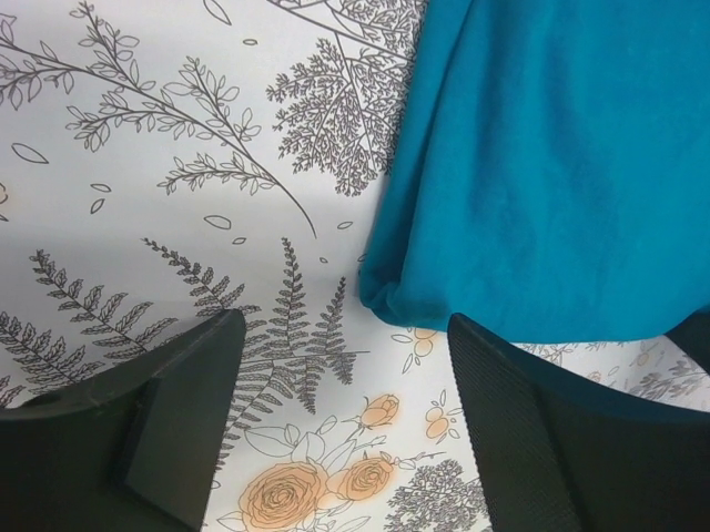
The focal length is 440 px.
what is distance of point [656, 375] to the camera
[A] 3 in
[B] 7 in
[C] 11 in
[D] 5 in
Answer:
[C] 11 in
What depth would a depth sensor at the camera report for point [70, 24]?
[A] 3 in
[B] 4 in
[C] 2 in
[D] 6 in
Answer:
[B] 4 in
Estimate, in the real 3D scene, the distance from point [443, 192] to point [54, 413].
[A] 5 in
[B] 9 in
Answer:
[A] 5 in
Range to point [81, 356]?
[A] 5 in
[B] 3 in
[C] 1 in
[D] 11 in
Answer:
[A] 5 in
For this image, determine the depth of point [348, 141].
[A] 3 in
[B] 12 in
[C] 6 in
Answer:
[C] 6 in
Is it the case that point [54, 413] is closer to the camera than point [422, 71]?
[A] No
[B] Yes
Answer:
[B] Yes
